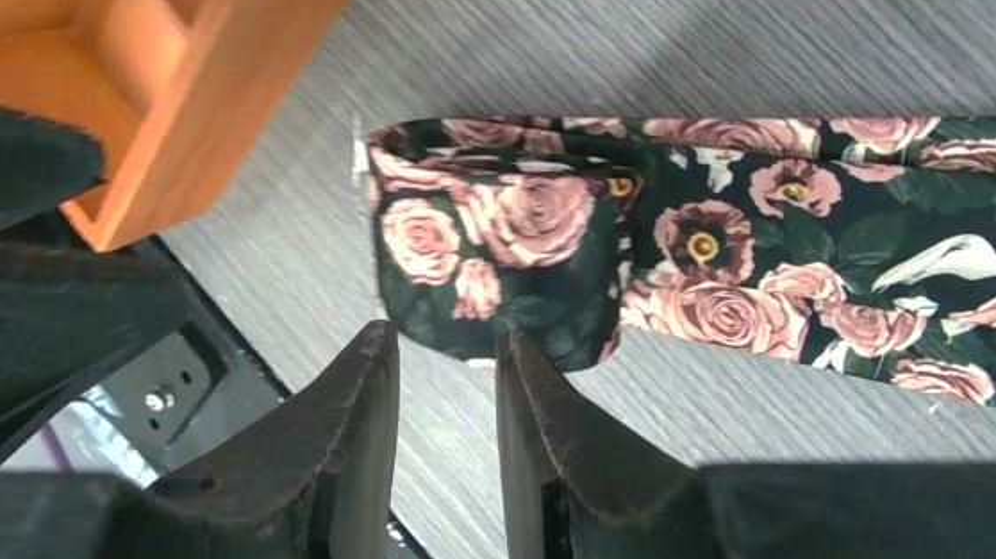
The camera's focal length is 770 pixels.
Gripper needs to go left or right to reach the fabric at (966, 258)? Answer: right
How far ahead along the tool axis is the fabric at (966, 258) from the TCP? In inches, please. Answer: 0.6 inches
